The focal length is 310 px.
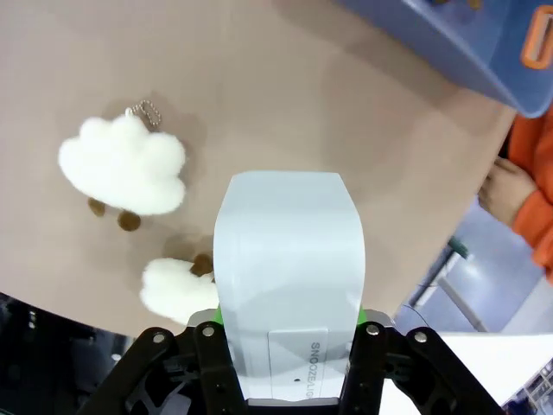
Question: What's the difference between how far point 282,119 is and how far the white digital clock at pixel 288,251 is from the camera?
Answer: by 16.4 cm

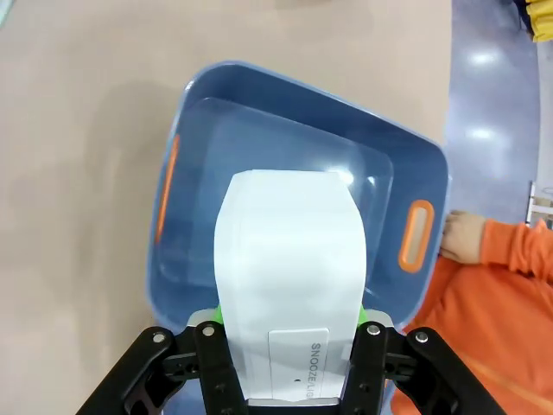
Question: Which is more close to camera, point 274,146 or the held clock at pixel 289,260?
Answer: The held clock at pixel 289,260, I think.

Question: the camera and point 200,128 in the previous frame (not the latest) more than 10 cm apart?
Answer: yes

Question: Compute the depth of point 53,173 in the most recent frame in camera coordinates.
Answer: 24.4 cm.

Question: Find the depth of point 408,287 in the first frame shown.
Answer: Depth: 37.8 cm.

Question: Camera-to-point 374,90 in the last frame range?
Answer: About 36.4 cm from the camera.

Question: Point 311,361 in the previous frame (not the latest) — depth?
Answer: About 10.3 cm.

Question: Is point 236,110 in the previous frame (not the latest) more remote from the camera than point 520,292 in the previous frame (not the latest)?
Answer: no

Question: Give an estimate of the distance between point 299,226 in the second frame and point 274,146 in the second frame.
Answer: Straight line: 24.0 cm.

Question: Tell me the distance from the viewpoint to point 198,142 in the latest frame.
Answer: Roughly 28.8 cm from the viewpoint.

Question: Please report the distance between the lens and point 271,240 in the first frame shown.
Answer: Depth: 8.4 cm.

